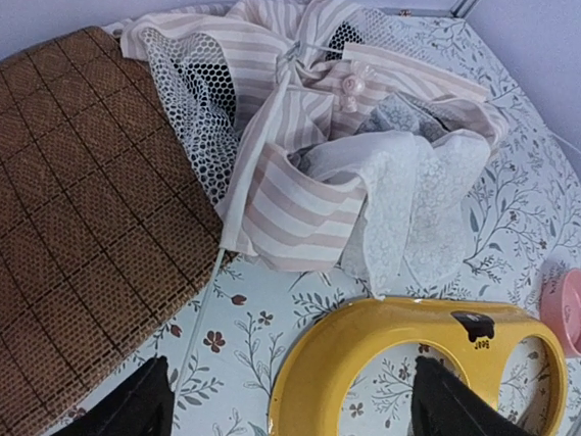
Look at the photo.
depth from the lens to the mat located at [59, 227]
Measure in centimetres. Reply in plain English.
Maybe 20.6 cm.
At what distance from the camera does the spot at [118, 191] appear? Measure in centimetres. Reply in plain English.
About 23.0 cm.
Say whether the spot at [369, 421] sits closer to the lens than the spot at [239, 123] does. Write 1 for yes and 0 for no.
1
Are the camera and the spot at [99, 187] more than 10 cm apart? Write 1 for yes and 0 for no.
1
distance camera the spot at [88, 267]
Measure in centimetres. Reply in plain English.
I'd say 20.4 cm.
